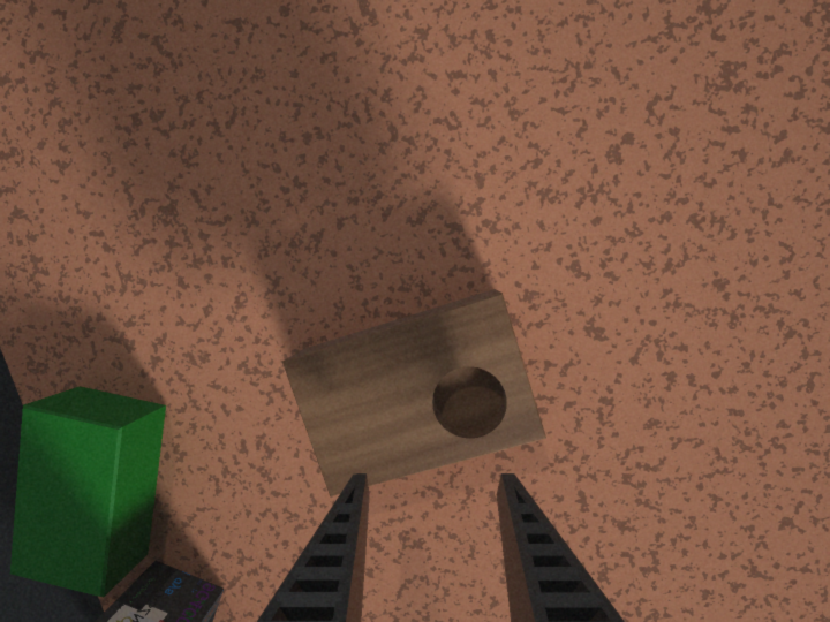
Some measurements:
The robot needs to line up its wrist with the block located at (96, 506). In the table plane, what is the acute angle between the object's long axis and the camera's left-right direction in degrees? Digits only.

79

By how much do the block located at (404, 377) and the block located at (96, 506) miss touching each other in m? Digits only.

0.064

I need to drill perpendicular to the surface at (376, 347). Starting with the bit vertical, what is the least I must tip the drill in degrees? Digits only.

0

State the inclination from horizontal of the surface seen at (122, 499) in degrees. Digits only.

90

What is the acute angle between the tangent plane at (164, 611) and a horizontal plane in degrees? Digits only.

90

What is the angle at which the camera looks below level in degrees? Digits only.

82

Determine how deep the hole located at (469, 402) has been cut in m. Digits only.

0.011

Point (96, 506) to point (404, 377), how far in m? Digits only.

0.125

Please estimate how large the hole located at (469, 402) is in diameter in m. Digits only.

0.025

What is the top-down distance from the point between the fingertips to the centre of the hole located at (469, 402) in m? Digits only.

0.022

